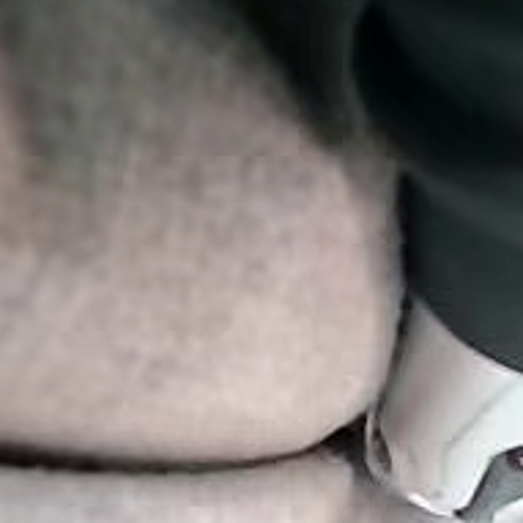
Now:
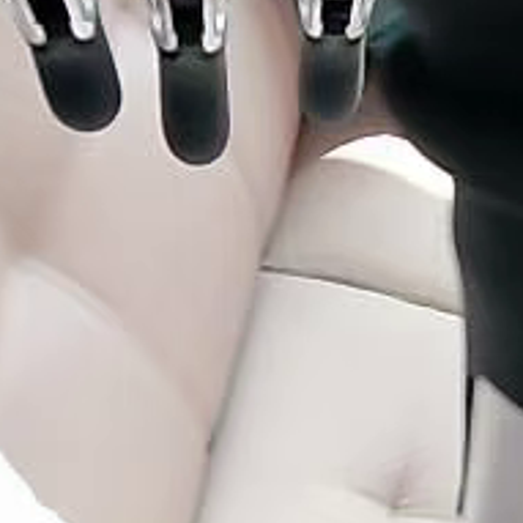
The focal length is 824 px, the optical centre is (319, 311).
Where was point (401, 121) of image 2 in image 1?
on the gripper
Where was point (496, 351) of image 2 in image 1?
on the gripper
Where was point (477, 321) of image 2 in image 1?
on the gripper
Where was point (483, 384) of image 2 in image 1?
on the gripper
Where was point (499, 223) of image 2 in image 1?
on the gripper
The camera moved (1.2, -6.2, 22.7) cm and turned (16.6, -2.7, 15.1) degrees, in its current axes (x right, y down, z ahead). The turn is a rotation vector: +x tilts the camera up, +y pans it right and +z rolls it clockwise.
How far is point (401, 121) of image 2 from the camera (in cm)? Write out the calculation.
In image 1: it moves with the camera, so can't triangulate
Estimated depth ≈ 6.8 cm
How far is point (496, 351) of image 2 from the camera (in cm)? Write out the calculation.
In image 1: it moves with the camera, so can't triangulate
Estimated depth ≈ 7.5 cm
